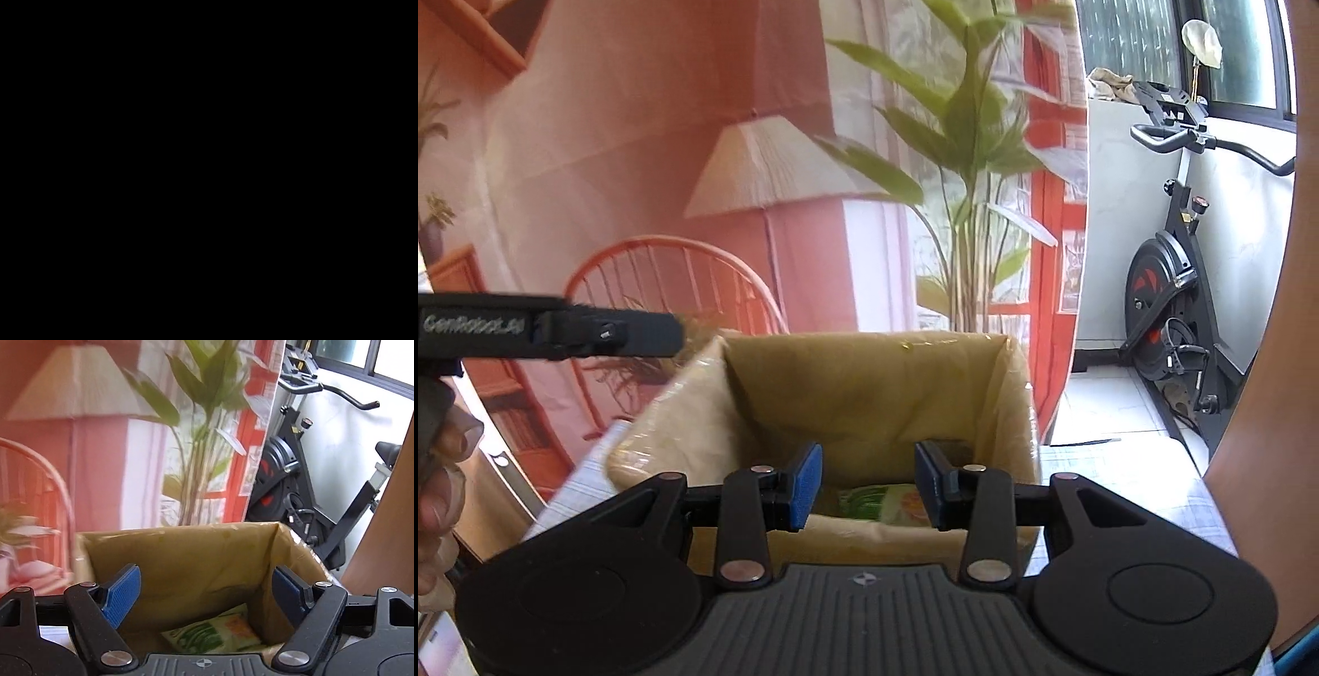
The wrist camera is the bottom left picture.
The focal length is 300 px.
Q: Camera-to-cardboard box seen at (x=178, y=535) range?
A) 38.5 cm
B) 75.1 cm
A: A
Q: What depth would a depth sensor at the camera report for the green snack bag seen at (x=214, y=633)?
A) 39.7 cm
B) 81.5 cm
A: A
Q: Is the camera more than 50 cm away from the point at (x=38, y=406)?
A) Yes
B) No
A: B
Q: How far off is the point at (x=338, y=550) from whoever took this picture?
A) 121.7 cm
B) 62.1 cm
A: A
